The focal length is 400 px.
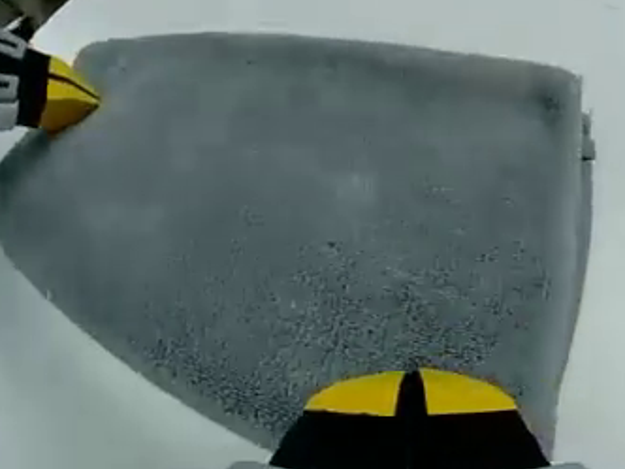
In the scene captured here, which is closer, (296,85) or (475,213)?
(475,213)

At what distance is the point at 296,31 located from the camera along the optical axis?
23.9 centimetres

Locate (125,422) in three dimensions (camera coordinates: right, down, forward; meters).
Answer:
(-0.089, 0.085, 0.152)

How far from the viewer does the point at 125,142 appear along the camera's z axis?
0.668ft

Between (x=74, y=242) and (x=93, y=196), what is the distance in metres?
0.026

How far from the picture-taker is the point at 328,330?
127 mm

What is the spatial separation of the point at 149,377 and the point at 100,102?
7.47 inches

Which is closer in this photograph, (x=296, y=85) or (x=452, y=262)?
(x=452, y=262)

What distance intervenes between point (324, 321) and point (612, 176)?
14.5 cm

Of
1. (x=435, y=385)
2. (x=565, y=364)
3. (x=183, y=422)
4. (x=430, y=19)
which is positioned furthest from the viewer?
(x=430, y=19)

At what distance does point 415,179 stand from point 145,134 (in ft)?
0.486

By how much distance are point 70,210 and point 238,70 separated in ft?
0.399

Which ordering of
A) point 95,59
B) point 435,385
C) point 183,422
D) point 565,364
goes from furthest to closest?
point 95,59, point 183,422, point 565,364, point 435,385

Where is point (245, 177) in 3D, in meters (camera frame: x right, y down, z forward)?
(-0.029, -0.023, 0.166)

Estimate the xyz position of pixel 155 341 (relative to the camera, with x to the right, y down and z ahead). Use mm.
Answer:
(-64, 43, 146)

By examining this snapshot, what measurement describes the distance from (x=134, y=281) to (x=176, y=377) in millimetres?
44

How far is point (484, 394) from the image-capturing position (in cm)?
8.8

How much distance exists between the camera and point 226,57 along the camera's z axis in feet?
0.700

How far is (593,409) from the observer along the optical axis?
0.110m

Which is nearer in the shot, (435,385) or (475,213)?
(435,385)

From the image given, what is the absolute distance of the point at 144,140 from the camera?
7.88 inches

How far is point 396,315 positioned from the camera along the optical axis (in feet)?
0.405

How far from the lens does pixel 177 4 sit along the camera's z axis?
0.305 metres
